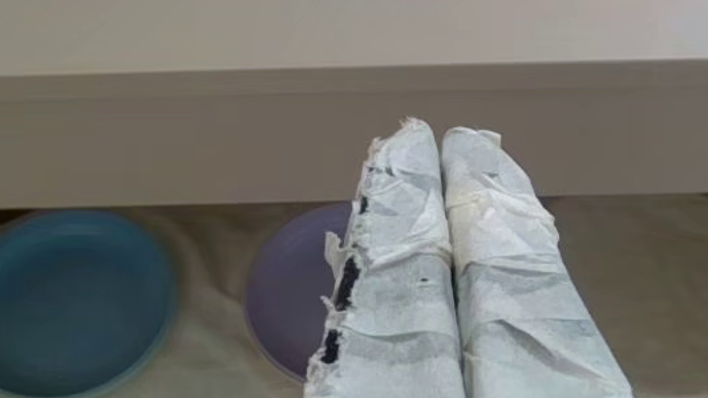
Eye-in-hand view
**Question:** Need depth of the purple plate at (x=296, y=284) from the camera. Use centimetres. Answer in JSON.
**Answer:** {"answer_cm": 77.6}

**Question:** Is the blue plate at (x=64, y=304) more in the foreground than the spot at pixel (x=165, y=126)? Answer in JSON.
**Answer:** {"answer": false}

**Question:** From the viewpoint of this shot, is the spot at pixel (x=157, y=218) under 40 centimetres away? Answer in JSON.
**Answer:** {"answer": false}

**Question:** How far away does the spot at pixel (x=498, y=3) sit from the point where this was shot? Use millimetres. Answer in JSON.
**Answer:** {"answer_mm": 395}

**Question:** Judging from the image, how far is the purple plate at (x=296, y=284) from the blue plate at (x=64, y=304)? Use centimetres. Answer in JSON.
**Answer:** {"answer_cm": 20.8}

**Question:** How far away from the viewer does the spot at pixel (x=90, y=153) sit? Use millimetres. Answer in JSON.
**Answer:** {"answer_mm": 408}

